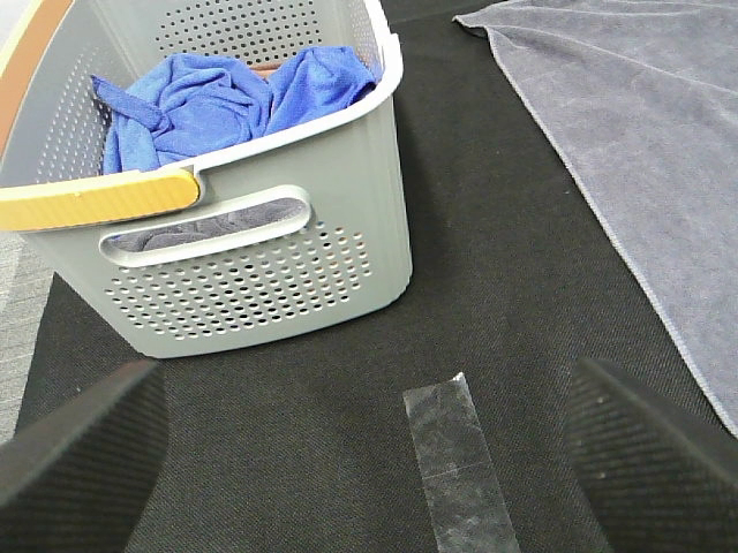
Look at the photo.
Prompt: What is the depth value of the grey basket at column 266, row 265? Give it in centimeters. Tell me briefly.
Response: 37.1 centimetres from the camera.

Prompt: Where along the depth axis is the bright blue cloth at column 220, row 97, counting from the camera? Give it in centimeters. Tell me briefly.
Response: Estimated at 54.5 centimetres.

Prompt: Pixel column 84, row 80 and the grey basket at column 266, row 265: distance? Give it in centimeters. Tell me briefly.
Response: roughly 27.8 centimetres

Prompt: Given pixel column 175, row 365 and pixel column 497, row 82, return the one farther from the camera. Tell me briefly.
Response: Pixel column 497, row 82, by depth.

